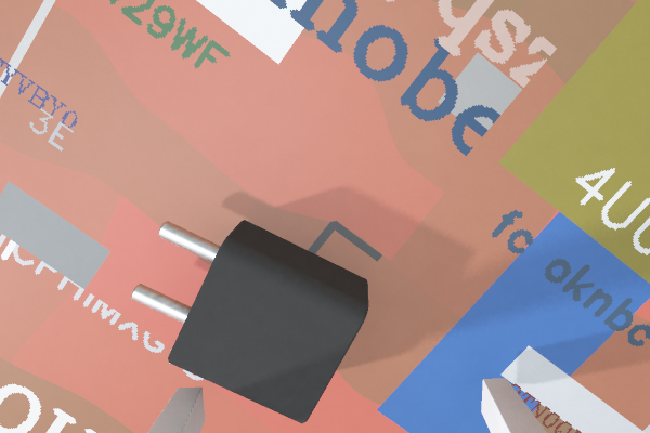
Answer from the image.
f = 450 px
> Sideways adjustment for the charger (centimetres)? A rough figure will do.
2 cm left
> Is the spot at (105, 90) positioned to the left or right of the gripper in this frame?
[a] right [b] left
[b]
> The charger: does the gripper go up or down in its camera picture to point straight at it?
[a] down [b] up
[b]
